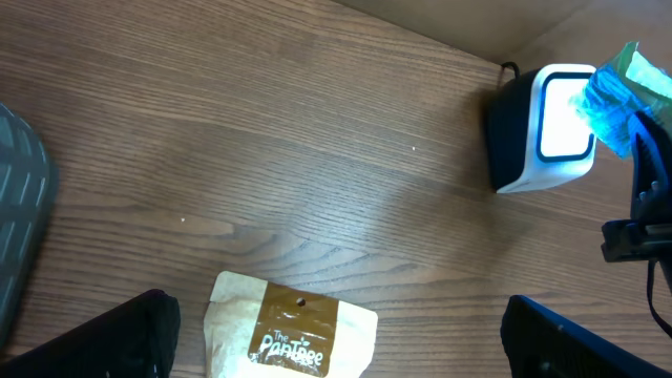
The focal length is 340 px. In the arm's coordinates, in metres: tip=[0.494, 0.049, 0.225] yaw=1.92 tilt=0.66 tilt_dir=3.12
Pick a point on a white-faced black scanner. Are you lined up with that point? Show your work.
White-faced black scanner: pixel (542, 127)
Spot straight below the gripper: (267, 262)
Error right in the picture ~ 0.247 m
Error up in the picture ~ 0.128 m
Picture right, in the arm's axes = (cos(yaw), sin(yaw)) = (cos(1.92), sin(1.92)) = (-0.342, 0.940)
Picture up, in the arm's axes = (-sin(yaw), cos(yaw)) = (-0.940, -0.342)
Move = error right * picture right + error up * picture up = 0.247 * (-0.342, 0.940) + 0.128 * (-0.940, -0.342) = (-0.205, 0.188) m
New position = tip + move = (0.494, 0.049) + (-0.205, 0.188) = (0.289, 0.237) m
Distance to move = sqrt((-0.205)**2 + 0.188**2) = 0.278 m
Lined up (within 0.02 m)? 0.278 >= 0.02, so no
